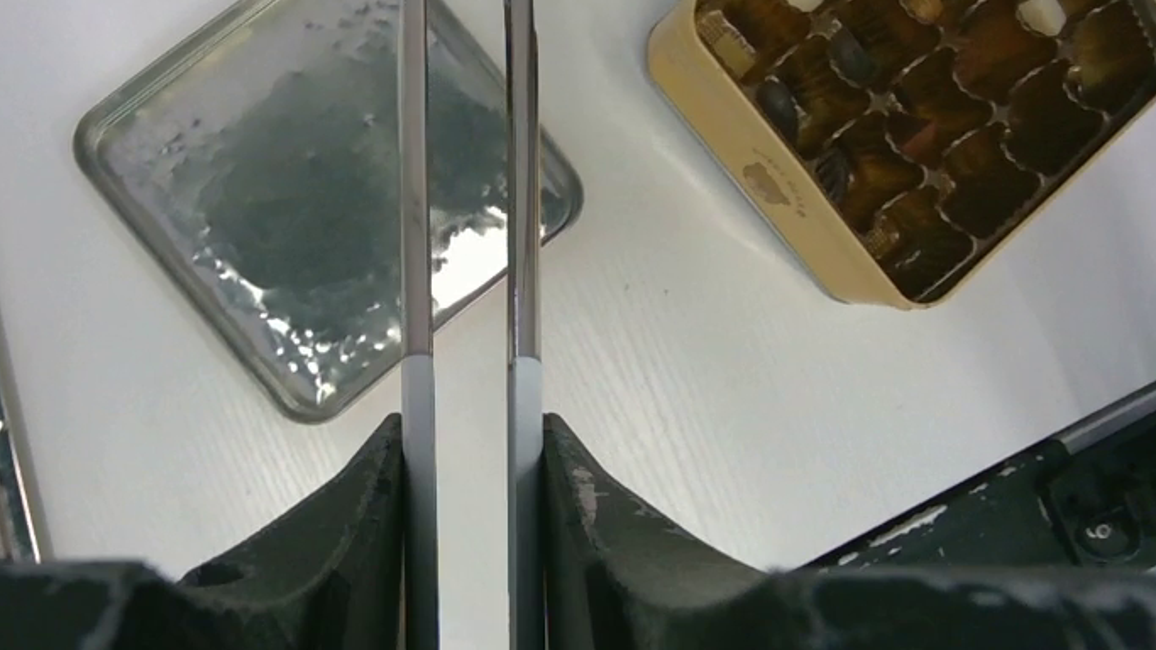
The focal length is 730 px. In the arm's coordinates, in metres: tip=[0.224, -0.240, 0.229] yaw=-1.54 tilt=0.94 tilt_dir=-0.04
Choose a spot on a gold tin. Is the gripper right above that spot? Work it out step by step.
Gold tin: pixel (960, 136)
Spot straight below the gripper: (437, 400)
Error right in the image: about 0.251 m
Error up in the image: about 0.127 m
Image right, in the arm's axes = (cos(yaw), sin(yaw)) = (cos(-1.54), sin(-1.54)) = (0.031, -1.000)
Image up, in the arm's axes = (-sin(yaw), cos(yaw)) = (1.000, 0.031)
Move = error right * image right + error up * image up = 0.251 * (0.031, -1.000) + 0.127 * (1.000, 0.031) = (0.135, -0.247) m
Goal = tip + move = (0.224, -0.240) + (0.135, -0.247) = (0.359, -0.487) m
Distance to move = sqrt(0.135^2 + (-0.247)^2) = 0.281 m
Lined up (within 0.02 m)? 0.281 >= 0.02, so no
